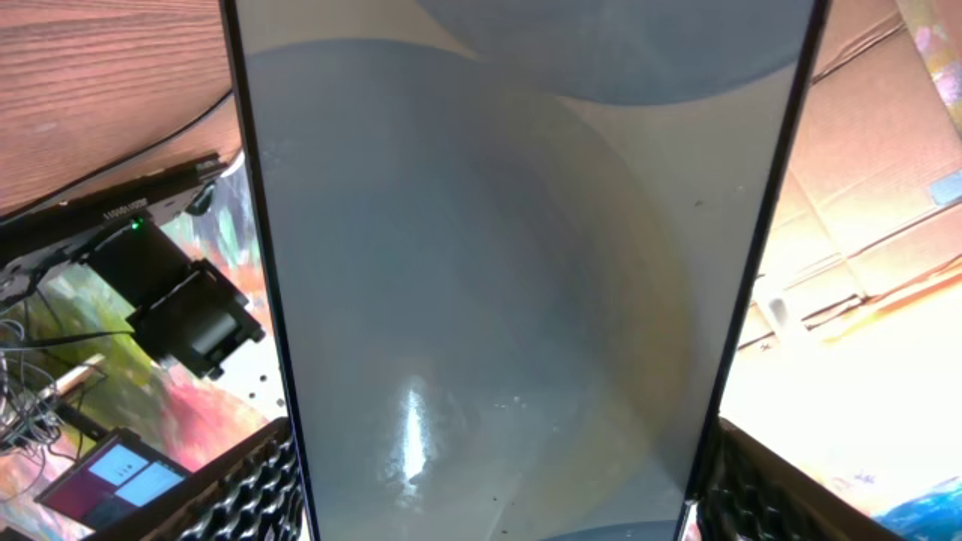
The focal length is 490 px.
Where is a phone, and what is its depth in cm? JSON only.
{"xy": [519, 152], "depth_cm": 7.0}
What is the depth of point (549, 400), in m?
0.085
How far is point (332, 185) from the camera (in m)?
0.072
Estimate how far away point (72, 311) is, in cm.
121.7
